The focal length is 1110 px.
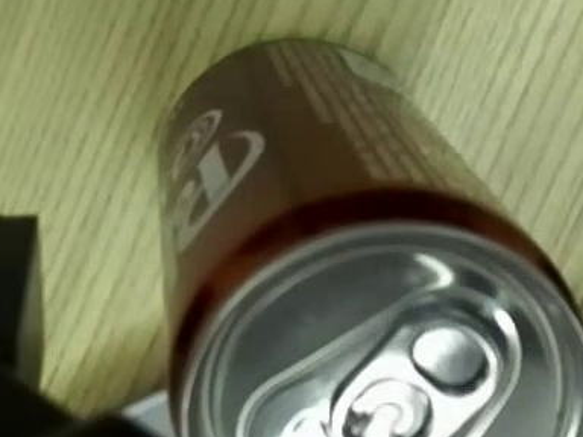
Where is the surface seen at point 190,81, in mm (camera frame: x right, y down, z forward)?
(-22, -29, 234)

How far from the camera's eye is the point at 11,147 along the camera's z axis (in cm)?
23.4

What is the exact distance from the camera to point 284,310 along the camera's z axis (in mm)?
145

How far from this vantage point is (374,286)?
5.73 inches

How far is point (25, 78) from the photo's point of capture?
229 mm

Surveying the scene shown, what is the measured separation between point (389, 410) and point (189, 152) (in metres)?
0.07

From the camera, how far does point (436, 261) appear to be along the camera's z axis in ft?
0.48

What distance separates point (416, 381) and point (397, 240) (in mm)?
18

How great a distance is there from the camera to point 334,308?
14.6 centimetres

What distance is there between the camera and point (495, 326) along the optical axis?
0.15 metres

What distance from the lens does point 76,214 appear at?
241 mm

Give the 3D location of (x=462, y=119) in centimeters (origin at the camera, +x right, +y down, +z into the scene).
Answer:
(3.6, -2.2, 24.5)

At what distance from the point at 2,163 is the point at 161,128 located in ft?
0.12

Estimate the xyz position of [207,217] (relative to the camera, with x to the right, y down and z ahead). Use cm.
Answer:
(-1.3, 0.0, 16.6)

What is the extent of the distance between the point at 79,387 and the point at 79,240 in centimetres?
3.7

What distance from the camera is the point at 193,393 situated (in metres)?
0.15

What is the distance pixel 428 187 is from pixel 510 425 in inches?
1.27
